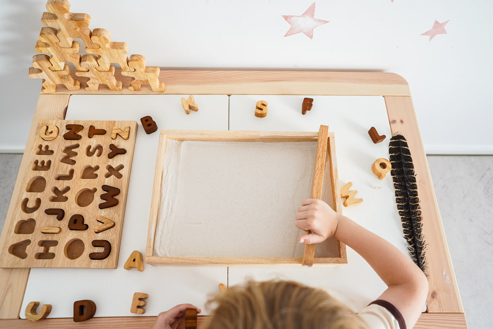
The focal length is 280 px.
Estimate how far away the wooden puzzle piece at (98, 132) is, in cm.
76.3
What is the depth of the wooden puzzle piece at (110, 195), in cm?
69.8
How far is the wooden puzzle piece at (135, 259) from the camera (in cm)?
64.6
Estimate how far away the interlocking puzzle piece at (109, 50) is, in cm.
69.7
